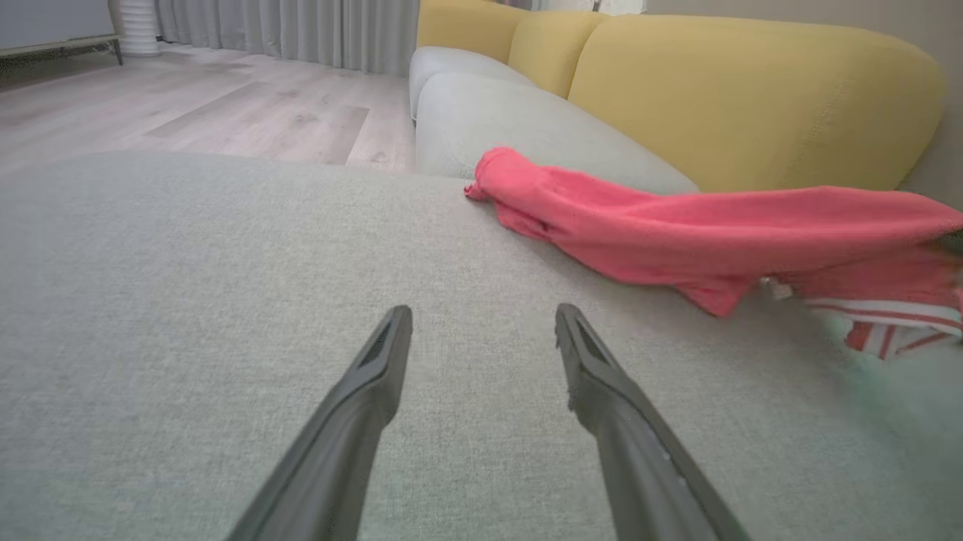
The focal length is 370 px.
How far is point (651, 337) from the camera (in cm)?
24.0
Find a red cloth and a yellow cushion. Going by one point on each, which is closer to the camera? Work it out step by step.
Red cloth: at (837, 239), depth ≈ 21.4 cm
Yellow cushion: at (770, 104), depth ≈ 66.0 cm
Compare the depths: 21.4 < 66.0
Answer: red cloth
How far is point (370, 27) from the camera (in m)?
2.992
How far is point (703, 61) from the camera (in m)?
0.827
